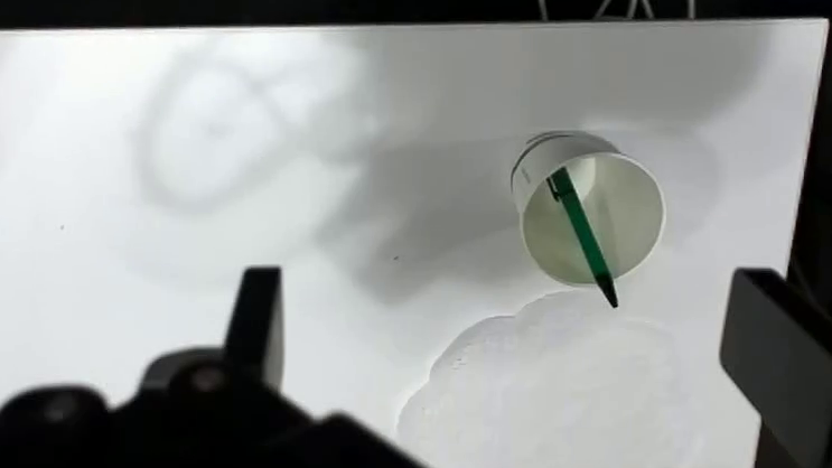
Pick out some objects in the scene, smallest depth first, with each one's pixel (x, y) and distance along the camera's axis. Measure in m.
white cup: [623, 203], 0.543 m
green pen: [560, 185], 0.549 m

